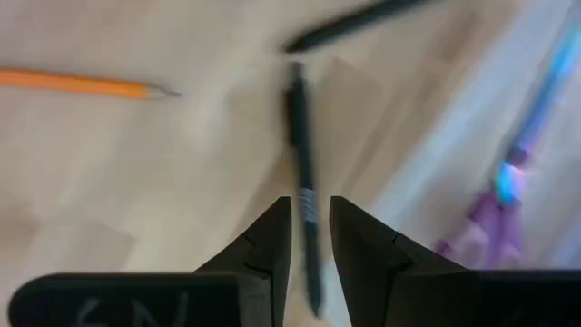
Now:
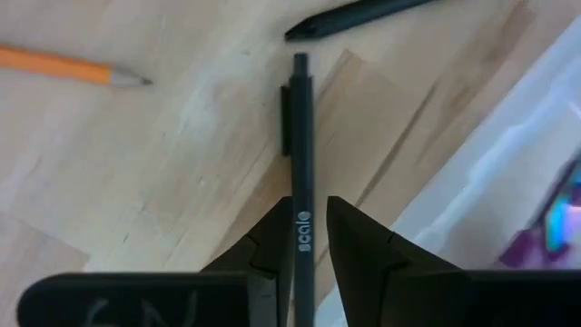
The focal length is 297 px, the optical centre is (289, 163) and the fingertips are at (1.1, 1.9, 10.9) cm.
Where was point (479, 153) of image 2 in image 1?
[442, 133]
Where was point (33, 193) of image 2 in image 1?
[87, 193]
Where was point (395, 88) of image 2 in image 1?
[375, 85]
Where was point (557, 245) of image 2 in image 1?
[506, 200]
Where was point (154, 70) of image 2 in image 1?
[180, 83]
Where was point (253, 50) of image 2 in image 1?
[260, 63]
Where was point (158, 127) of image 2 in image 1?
[185, 131]
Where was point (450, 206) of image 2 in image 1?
[420, 177]
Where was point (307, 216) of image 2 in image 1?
[311, 193]
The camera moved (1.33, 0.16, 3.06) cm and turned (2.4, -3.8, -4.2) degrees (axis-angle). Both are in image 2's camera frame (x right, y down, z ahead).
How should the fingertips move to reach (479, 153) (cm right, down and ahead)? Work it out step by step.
Same point in image 1: (442, 133)
Lens distortion: small, but the shift is too small to rely on once the turn is undone
Depth ~ 14.0 cm
Right of the camera = (x - centre x) * depth / focal length = (479 - 289) * 14.0 / 297 = 9.0 cm
Down from the camera = (y - centre y) * depth / focal length = (153 - 163) * 14.0 / 297 = -0.5 cm
From the fingertips = (right, down, depth) - fingertips = (9.0, -0.5, 14.0) - (1.1, 1.9, 10.9) = (7.9, -2.4, 3.1) cm
Between the fingers? no
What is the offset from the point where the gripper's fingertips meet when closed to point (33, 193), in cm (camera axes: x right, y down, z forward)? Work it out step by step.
Same point in image 1: (87, 193)
Lens distortion: small
Without the rotation = (87, 193) rotated by (-2.4, 3.8, 4.2) degrees = (112, 190)
Disparity in x = 112 - 33 = 79 px
Pixels from centre = 112 - 289 = -177 px
Depth = (focal length * move right - pixels from centre * move ahead) / disparity = (297 * 1.33 - (-177) * 3.06) / 79 = (395.01 - (-541.62)) / 79 = 936.63 / 79 = 11.9 cm
Right of the camera ~ -10.5 cm
Down from the camera ~ 1.2 cm
From the fingertips = (right, down, depth) - fingertips = (-10.5, 1.2, 11.9) - (1.1, 1.9, 10.9) = (-11.6, -0.7, 1.0) cm
Between the fingers? no
